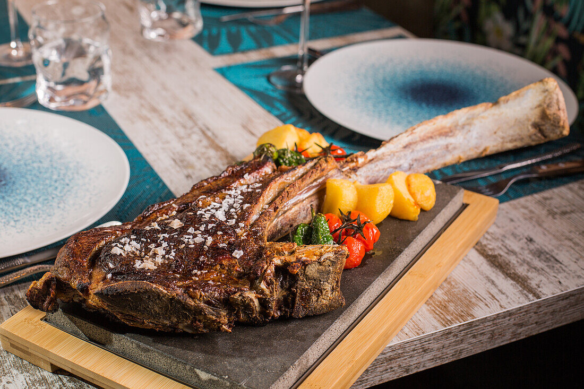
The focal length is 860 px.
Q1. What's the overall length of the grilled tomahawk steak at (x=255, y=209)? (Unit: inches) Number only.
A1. 15.5

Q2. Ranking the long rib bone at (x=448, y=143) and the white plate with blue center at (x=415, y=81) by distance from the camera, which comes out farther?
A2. white plate with blue center

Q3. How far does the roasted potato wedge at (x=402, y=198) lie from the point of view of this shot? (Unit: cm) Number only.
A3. 68.7

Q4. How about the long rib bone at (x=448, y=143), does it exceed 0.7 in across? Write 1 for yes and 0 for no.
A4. 1

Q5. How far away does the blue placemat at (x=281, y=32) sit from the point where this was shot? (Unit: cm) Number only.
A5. 109.2

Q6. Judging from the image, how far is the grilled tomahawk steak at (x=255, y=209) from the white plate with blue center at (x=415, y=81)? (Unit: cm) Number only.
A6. 37.4

